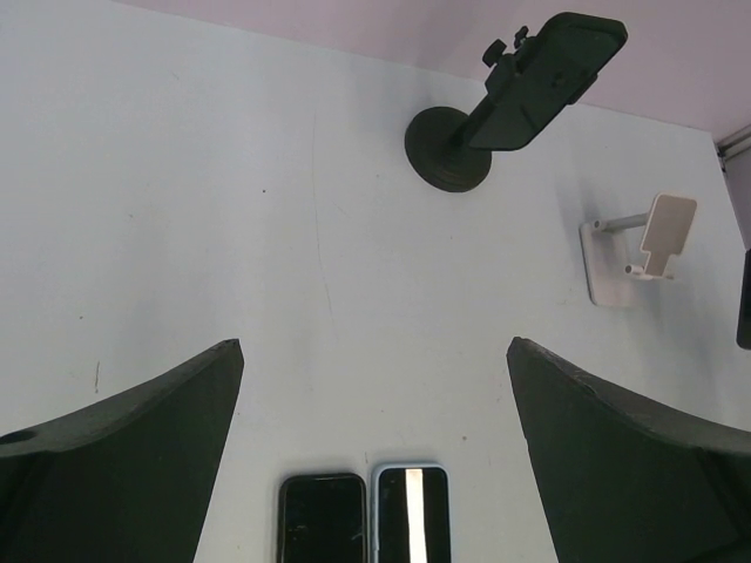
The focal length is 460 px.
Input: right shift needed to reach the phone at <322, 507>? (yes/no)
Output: no
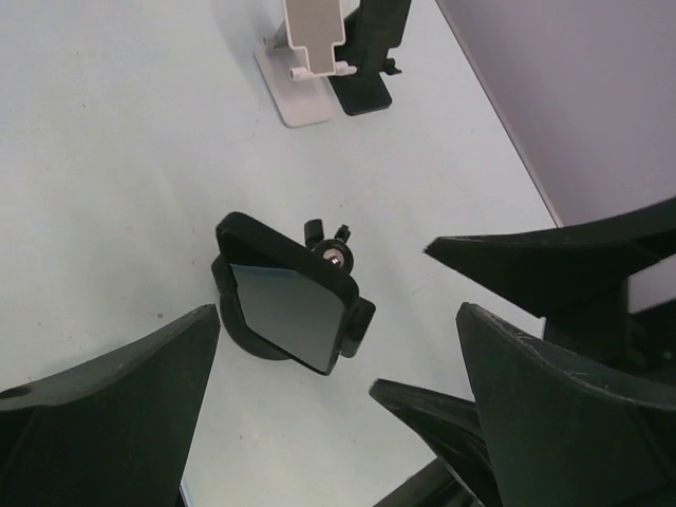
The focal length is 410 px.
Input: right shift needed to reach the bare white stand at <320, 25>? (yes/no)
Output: no
